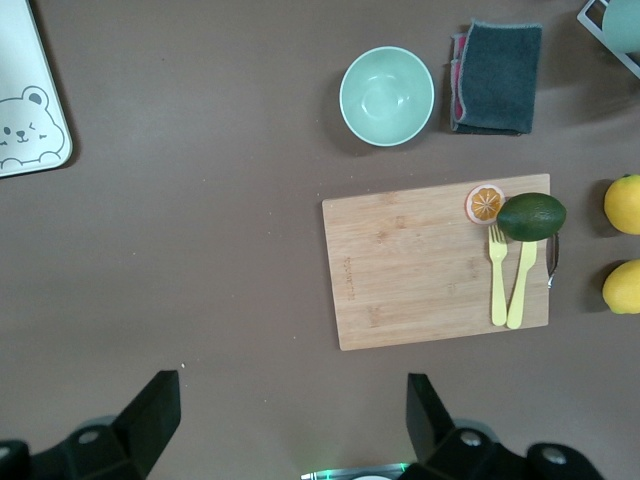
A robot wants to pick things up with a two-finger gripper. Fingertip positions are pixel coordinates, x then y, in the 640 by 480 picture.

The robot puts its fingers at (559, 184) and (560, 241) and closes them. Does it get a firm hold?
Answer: No

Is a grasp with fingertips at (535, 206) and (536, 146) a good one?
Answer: No

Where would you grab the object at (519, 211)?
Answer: [[526, 246], [528, 184]]

